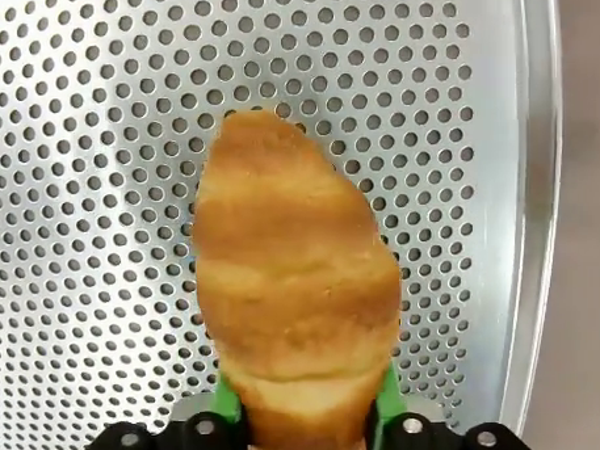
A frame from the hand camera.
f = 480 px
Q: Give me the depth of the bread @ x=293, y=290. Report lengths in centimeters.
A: ~10.5 cm.
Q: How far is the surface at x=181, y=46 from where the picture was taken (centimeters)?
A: ~13.5 cm.
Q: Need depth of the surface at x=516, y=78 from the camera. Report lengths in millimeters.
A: ~144 mm.
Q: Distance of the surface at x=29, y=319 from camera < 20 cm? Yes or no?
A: Yes.
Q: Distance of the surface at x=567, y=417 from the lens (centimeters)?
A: ~20.8 cm.
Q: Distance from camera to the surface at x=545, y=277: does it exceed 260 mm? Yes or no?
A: No.
